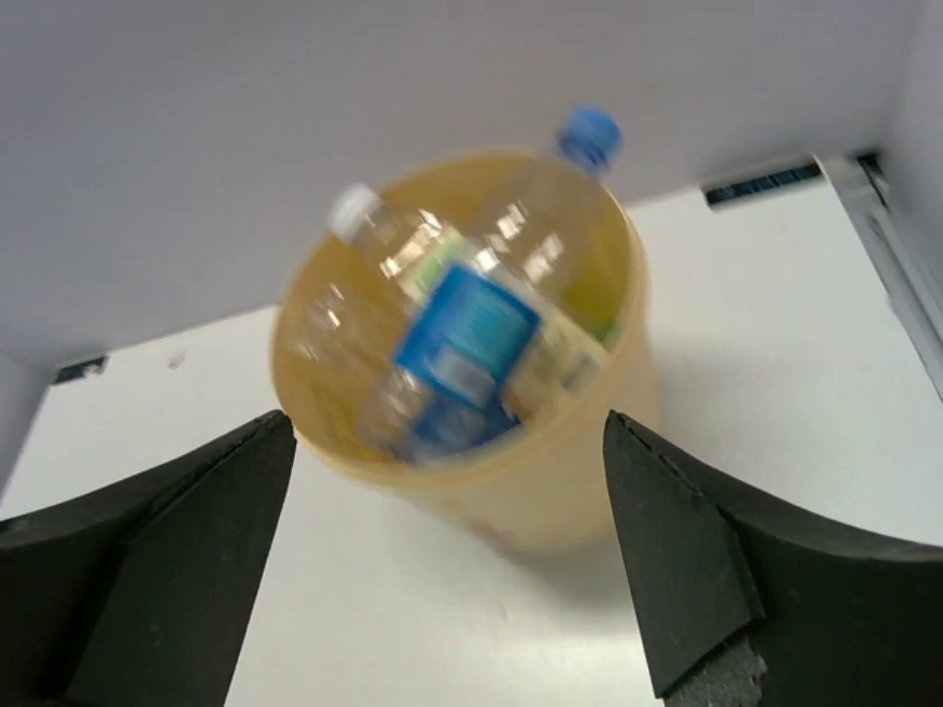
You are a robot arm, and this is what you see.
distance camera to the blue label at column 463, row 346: 29.2cm
